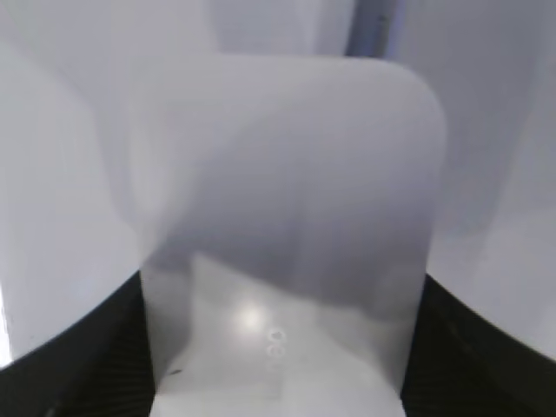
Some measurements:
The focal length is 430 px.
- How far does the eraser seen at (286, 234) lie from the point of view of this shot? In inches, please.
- 3.6 in.
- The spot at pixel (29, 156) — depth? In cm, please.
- 16.8 cm.
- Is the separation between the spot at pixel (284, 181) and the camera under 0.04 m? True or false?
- False.
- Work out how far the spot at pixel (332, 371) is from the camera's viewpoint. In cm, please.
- 10.4 cm.
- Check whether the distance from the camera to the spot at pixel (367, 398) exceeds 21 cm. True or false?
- False.
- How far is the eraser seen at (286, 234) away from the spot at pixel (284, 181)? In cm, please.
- 1.2 cm.
